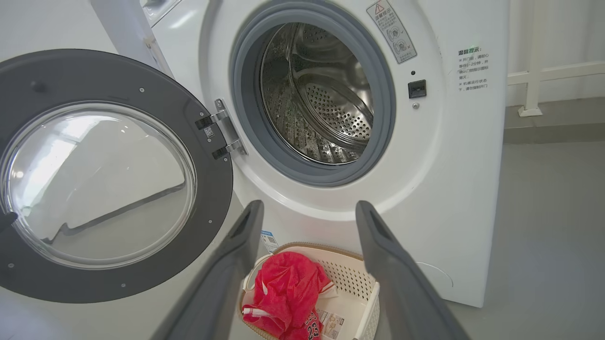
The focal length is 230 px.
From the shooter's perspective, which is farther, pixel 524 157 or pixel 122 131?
pixel 524 157

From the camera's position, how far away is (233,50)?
411mm

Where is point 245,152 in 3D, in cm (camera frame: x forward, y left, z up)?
(53.7, 12.7, 3.8)

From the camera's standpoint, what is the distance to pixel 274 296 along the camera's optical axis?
1.543ft

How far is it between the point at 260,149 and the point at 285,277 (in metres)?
0.284

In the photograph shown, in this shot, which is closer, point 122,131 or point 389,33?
point 389,33

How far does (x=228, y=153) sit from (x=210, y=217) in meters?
0.147

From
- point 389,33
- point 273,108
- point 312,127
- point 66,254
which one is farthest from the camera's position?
point 312,127

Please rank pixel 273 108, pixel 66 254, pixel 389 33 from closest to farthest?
pixel 389 33
pixel 66 254
pixel 273 108

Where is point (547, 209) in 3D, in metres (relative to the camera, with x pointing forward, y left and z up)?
(0.565, -0.640, -0.106)

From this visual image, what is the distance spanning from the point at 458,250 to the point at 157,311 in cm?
81.7

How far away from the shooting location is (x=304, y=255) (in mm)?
572

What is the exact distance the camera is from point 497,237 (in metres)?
0.543

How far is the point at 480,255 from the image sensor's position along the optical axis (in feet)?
1.152

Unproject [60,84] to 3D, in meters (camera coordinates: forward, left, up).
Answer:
(0.339, 0.371, 0.131)

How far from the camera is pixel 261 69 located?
0.483 m

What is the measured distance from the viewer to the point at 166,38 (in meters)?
0.454

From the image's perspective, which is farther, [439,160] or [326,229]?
[326,229]

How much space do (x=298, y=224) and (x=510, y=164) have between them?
2.444 ft

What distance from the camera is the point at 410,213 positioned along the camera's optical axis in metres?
0.381

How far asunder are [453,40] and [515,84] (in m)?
0.800

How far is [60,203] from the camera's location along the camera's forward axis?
353 mm

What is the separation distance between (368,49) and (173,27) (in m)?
0.370
